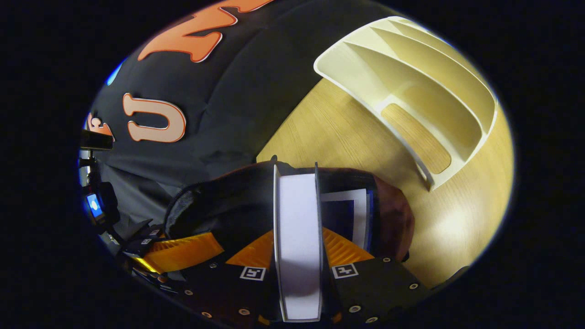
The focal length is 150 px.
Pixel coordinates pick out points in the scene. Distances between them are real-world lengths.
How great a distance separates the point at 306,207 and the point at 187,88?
18.18 inches

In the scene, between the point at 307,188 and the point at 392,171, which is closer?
the point at 307,188

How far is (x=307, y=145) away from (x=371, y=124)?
0.21m

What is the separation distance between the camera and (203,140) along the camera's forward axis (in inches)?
19.56

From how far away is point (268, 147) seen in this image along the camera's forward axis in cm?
62.2

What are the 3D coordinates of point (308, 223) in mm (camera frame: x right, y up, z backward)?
(12, -49, -108)

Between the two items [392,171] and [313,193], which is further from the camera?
[392,171]

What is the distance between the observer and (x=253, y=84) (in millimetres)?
362

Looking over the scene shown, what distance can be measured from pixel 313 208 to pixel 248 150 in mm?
590

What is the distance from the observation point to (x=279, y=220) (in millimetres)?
112

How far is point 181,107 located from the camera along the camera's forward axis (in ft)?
1.06

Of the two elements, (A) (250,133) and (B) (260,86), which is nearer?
(B) (260,86)

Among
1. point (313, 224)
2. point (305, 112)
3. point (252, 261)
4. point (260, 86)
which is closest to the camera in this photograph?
point (252, 261)

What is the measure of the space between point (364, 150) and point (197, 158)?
2.181 feet

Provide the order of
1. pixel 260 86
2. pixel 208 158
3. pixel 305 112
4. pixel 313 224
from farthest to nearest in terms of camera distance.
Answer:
pixel 208 158, pixel 305 112, pixel 260 86, pixel 313 224

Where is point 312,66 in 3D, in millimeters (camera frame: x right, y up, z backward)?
(59, 360, -352)

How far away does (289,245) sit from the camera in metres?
0.10

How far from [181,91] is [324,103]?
442 mm

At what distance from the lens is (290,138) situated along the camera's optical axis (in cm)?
50.8

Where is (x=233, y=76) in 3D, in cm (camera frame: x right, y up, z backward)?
(-16.7, 29.1, -30.9)

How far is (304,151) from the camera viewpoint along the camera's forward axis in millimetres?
441

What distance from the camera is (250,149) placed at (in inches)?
25.43

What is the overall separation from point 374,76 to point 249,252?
0.33m
